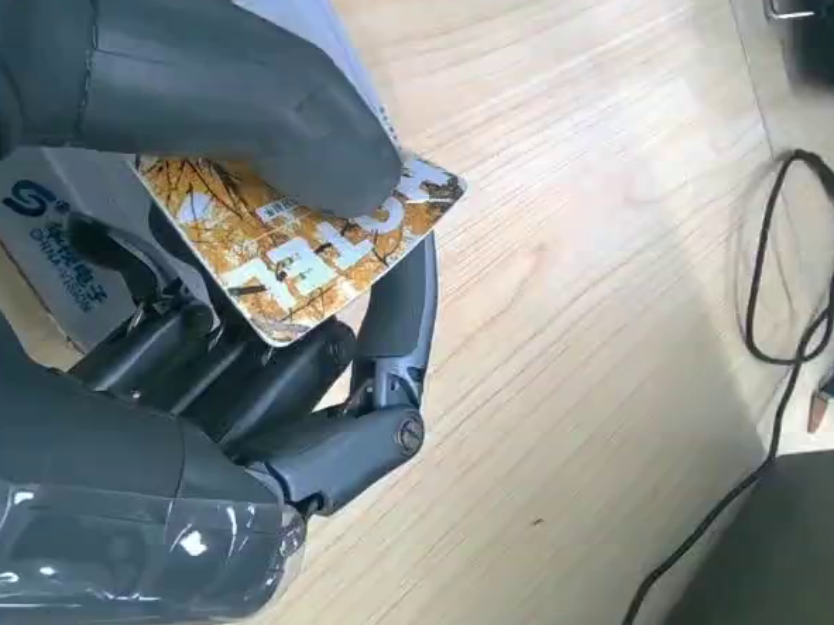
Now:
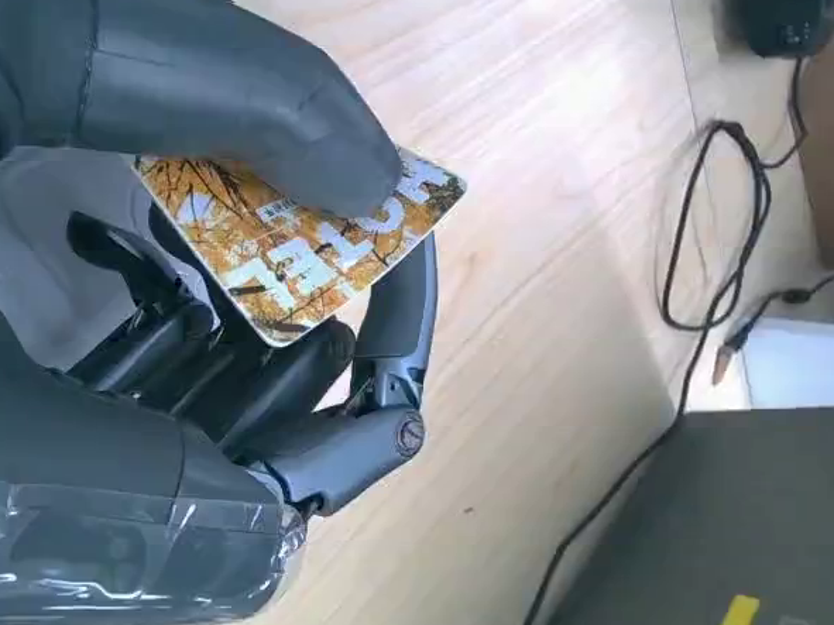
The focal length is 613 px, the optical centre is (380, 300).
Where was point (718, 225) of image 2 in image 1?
[803, 256]
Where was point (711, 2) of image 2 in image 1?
[780, 34]
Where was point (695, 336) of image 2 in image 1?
[785, 371]
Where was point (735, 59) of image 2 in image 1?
[810, 94]
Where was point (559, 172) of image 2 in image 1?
[629, 177]
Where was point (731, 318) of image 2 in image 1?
[825, 356]
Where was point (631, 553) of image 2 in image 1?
[724, 597]
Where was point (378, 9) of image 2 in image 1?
out of view
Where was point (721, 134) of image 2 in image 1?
[799, 163]
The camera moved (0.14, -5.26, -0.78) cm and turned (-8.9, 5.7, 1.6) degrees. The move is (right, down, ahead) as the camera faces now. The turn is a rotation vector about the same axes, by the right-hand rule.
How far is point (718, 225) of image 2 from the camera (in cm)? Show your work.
Match in image 1: (803, 256)
Lens distortion: small
Without the rotation = (803, 256) rotated by (8.9, -5.7, -1.6) degrees = (725, 153)
Disparity in y = 153 - 225 = -72 px
Pixels from centre = 153 - 300 = -147 px
Depth = (focal length * move down - pixels from centre * move ahead) / disparity = (613 * (-5.26) - (-147) * (-0.78)) / (-72) = (-3224.38 - 114.66) / (-72) = -3339.04 / (-72) = 46.4 cm
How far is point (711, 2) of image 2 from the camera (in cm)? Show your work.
Match in image 1: (780, 34)
Lens distortion: small
Without the rotation = (780, 34) rotated by (8.9, -5.7, -1.6) degrees = (718, -79)
Disparity in y = -79 - 2 = -81 px
Pixels from centre = -79 - 300 = -379 px
Depth = (focal length * move down - pixels from centre * move ahead) / disparity = (613 * (-5.26) - (-379) * (-0.78)) / (-81) = (-3224.38 - 295.62) / (-81) = -3520 / (-81) = 43.5 cm
